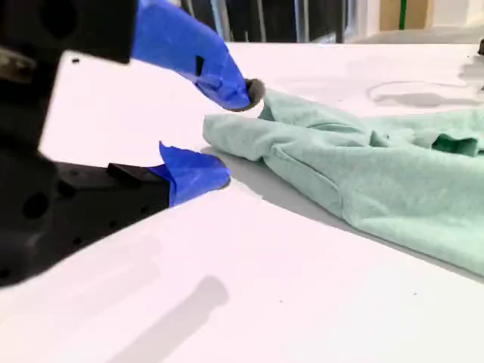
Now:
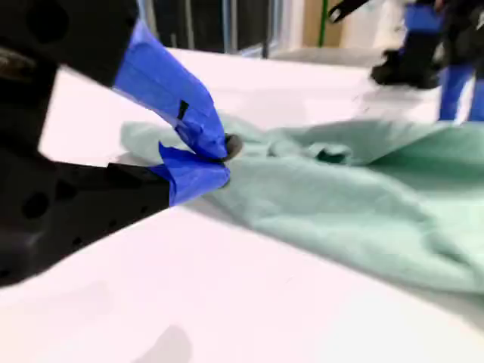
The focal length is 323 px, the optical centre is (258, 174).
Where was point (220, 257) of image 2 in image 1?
[315, 265]
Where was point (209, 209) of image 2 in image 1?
[300, 206]
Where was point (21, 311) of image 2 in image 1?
[116, 308]
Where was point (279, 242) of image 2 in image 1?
[389, 252]
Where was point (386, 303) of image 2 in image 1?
out of view
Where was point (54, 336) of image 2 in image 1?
[144, 340]
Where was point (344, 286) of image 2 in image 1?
out of view
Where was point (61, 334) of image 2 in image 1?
[151, 339]
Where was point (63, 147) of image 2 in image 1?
[158, 138]
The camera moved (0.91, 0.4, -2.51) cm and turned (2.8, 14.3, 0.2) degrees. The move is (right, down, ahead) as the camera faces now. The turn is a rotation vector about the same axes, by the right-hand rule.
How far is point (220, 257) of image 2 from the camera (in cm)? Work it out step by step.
Same point in image 1: (315, 265)
Lens distortion: too large to triangulate
Depth ≈ 16.9 cm
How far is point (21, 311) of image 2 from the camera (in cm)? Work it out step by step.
Same point in image 1: (116, 308)
Lens distortion: too large to triangulate
Depth ≈ 14.0 cm
